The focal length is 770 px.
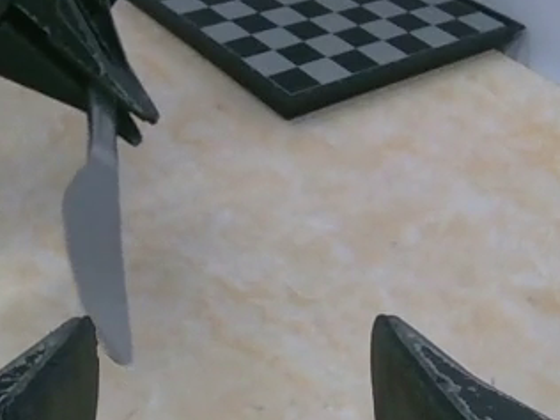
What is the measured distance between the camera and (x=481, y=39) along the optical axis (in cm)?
78.2

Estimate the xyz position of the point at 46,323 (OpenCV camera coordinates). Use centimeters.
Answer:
(-14.4, 7.0, 46.5)

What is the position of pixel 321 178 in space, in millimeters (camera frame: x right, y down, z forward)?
(32, -25, 608)

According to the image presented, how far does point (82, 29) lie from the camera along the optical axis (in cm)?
33.2

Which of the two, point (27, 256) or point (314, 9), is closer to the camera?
point (27, 256)

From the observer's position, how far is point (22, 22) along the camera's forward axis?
1.109 feet

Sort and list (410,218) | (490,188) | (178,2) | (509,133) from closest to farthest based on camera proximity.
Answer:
1. (410,218)
2. (490,188)
3. (509,133)
4. (178,2)

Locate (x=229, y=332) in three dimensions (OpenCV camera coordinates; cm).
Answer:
(-3.2, 7.6, 47.4)

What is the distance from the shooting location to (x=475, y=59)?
78.8 cm

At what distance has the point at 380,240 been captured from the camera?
1.821ft

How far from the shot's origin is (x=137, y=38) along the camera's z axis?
76.0 centimetres

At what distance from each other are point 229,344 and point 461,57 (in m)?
0.44

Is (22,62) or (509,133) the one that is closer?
(22,62)

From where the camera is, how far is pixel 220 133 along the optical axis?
0.64m

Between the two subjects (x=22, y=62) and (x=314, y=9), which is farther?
(x=314, y=9)

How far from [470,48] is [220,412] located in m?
0.50

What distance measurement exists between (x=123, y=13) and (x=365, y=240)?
1.320 ft

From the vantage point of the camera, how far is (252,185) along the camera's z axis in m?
0.59

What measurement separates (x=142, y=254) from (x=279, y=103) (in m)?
0.21

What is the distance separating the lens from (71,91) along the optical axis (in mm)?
342

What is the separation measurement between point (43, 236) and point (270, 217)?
161 millimetres

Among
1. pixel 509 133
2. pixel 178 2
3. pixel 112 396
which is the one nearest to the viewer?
pixel 112 396
